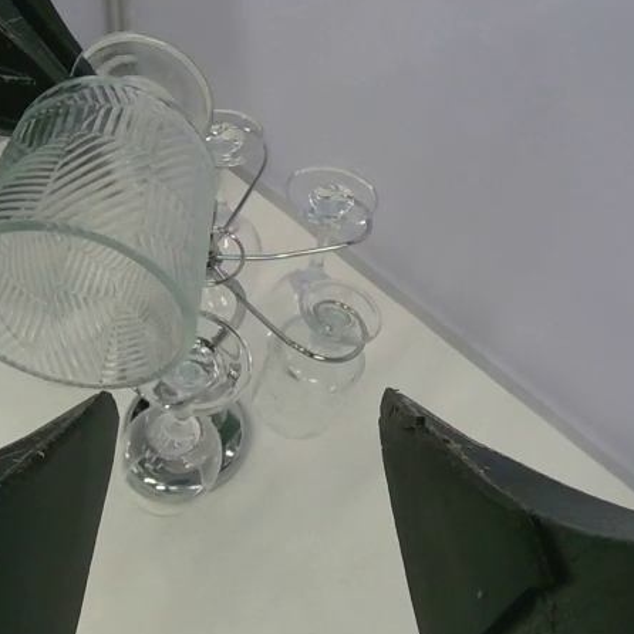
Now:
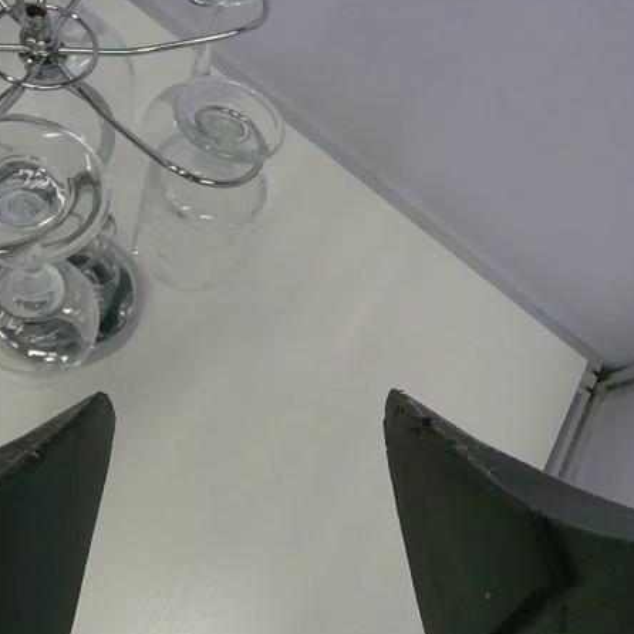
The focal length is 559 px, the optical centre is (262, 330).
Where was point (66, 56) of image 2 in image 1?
[221, 261]
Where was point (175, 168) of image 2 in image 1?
[293, 345]
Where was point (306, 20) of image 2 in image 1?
[405, 213]
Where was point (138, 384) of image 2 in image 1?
[240, 519]
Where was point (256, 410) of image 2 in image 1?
[346, 556]
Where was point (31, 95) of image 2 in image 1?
[196, 289]
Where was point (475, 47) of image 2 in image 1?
[555, 240]
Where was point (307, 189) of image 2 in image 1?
[403, 352]
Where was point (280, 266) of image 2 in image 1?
[375, 421]
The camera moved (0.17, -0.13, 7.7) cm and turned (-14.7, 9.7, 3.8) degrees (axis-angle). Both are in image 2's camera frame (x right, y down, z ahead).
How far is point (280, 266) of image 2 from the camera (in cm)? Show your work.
Match in image 1: (375, 421)
Lens distortion: small
Without the rotation = (375, 421) rotated by (14.7, -9.7, -3.8) degrees = (279, 272)
Disparity in y = 272 - 266 = 6 px, too small to triangulate
Depth ~ 64.1 cm
